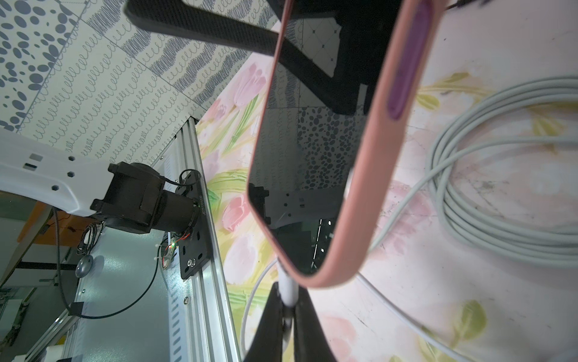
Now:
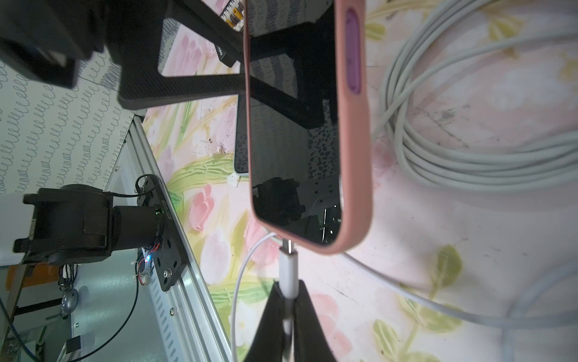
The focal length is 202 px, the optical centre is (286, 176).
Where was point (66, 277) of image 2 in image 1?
[86, 242]
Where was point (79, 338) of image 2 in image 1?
[82, 304]
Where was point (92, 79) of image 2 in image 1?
[168, 81]
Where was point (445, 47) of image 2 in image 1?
[491, 130]
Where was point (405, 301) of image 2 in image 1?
[424, 344]
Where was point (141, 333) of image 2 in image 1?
[147, 313]
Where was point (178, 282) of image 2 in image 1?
[197, 274]
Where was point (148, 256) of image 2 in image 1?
[173, 243]
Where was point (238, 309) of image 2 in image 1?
[252, 313]
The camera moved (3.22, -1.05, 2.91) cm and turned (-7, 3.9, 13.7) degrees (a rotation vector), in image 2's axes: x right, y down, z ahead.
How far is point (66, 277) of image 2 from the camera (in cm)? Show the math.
In image 1: (86, 242)
Lens distortion: small, but non-square pixels can throw off triangulation
Estimated depth ≈ 61.4 cm
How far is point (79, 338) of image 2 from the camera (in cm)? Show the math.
In image 1: (82, 304)
Lens distortion: small, but non-square pixels can throw off triangulation
Estimated depth ≈ 52.7 cm
